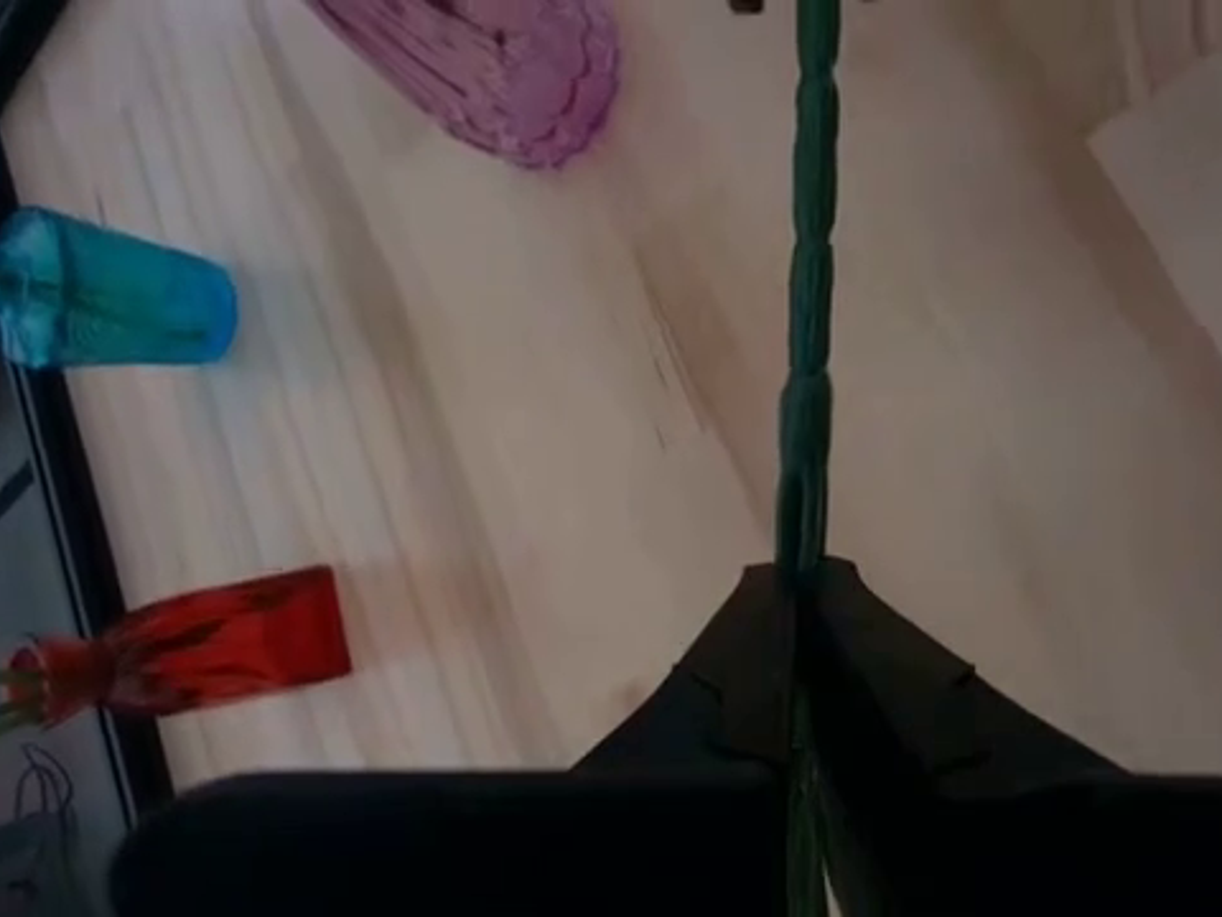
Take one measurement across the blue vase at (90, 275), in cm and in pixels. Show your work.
Real size ~ 6.3 cm
Endpoints: (90, 225), (90, 365)
Apparent size = 365 - 225 = 140 px
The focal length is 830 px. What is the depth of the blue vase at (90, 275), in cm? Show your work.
Depth = focal length * real size / apparent size = 830 * 6.3 / 140 = 37.4 cm
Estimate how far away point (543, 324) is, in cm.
31.7
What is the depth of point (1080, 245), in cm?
22.5
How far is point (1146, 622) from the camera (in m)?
0.217
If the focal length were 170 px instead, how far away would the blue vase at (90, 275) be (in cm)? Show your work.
Depth = focal length * real size / apparent size = 170 * 6.3 / 140 = 7.7 cm
